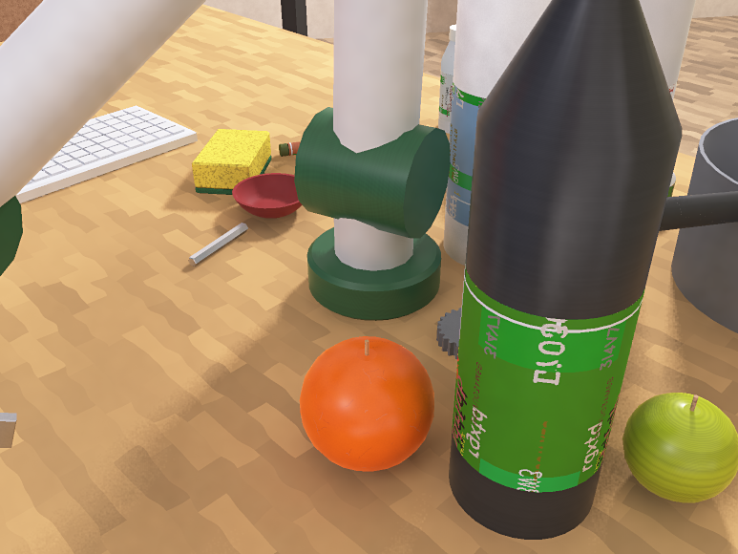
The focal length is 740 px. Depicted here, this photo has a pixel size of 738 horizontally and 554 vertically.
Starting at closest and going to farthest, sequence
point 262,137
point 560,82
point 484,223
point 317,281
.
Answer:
point 560,82 < point 484,223 < point 317,281 < point 262,137

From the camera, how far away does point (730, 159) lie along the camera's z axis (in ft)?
2.18

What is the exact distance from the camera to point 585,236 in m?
0.31

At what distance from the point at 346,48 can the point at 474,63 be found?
0.11 m

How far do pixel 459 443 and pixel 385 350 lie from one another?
0.229 feet

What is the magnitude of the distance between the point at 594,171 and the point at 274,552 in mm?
269

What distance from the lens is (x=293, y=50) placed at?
1208 millimetres

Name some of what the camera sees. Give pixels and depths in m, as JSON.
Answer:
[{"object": "sponge", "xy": [231, 159], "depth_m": 0.769}, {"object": "bowl", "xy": [267, 195], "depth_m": 0.767}]

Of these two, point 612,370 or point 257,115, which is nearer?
point 612,370

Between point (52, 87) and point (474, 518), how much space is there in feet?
1.17

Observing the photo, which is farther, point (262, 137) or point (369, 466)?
point (262, 137)

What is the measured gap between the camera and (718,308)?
1.919ft

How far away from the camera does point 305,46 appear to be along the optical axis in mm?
1225

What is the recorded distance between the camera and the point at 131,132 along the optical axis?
87.9 cm

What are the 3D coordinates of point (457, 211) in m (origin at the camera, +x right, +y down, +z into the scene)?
(0.077, -0.056, 0.643)

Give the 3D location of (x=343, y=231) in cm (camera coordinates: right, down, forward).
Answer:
(-2.0, -3.6, 58.5)

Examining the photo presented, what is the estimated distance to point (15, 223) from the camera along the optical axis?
0.50m

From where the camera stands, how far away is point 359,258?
0.59m
